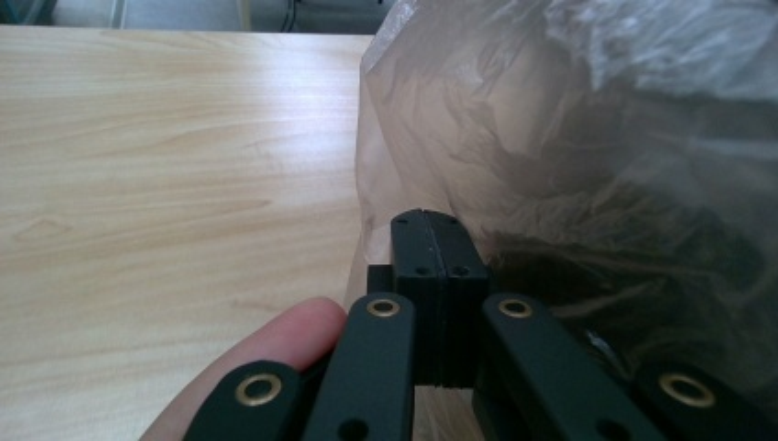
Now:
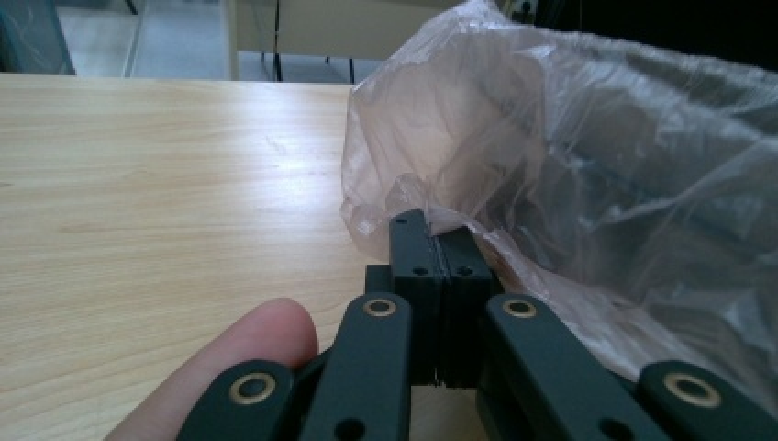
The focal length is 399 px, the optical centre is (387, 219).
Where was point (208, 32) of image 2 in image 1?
out of view
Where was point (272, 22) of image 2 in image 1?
out of view
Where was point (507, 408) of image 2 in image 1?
on the gripper
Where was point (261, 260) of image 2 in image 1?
hidden
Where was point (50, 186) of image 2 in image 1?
out of view
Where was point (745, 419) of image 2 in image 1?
on the gripper
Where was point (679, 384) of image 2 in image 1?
on the gripper
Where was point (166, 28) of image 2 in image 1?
out of view
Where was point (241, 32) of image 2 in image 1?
out of view
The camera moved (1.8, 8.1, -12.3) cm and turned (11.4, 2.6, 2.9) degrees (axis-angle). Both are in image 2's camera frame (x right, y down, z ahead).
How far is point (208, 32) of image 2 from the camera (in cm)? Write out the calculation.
Same point in image 1: out of view, so can't triangulate
Estimated depth ≈ 263.5 cm
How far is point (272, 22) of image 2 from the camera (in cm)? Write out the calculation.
Same point in image 1: out of view, so can't triangulate
Estimated depth ≈ 145.1 cm
